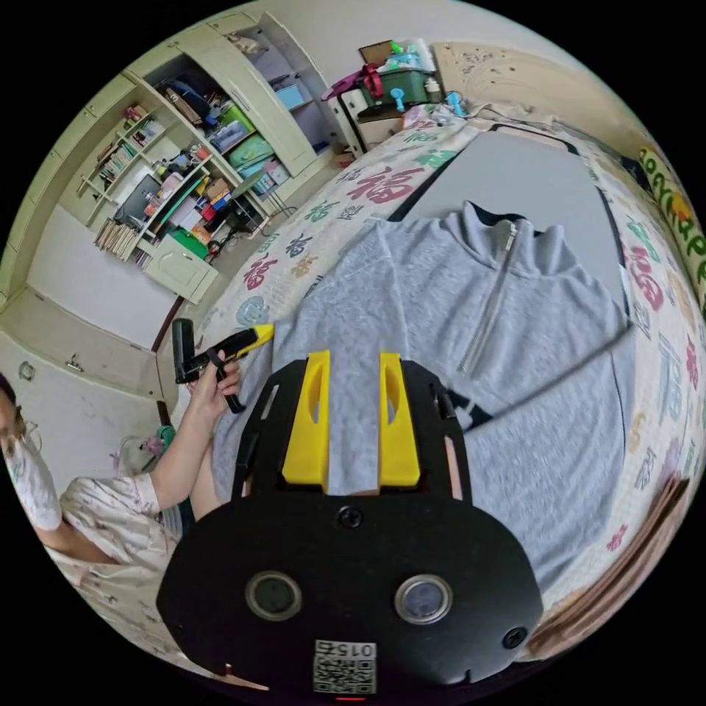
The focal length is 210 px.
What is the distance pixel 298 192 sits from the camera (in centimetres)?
198.6

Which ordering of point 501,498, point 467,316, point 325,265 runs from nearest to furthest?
point 501,498 → point 467,316 → point 325,265

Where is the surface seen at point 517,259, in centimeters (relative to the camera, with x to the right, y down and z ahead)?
(29.5, -17.4, 27.0)

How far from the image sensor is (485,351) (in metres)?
0.262

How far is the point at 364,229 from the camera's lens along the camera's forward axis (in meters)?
0.465

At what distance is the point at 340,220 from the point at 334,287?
0.891 feet

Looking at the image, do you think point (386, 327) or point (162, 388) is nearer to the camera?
point (386, 327)

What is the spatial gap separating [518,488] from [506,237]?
40.1cm

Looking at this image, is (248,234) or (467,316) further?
(248,234)

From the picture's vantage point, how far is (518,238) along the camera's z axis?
259mm

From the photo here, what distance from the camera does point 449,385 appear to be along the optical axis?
0.267m

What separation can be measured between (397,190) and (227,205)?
7.202 ft

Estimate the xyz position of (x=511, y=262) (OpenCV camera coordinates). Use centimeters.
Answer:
(28.1, -16.5, 27.3)

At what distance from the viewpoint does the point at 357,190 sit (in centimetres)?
58.1

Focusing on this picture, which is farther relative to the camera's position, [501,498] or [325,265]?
[325,265]

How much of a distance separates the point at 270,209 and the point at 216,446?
253.3cm

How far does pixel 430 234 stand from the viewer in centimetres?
35.7

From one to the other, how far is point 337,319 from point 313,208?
543 millimetres

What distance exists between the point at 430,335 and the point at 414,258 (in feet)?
0.546

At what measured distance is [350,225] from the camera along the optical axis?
0.498m

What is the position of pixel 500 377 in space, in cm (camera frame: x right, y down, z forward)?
(20.8, 2.6, 24.2)

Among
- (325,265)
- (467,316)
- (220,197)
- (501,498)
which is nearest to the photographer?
(501,498)

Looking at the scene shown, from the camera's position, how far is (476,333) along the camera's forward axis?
0.276m
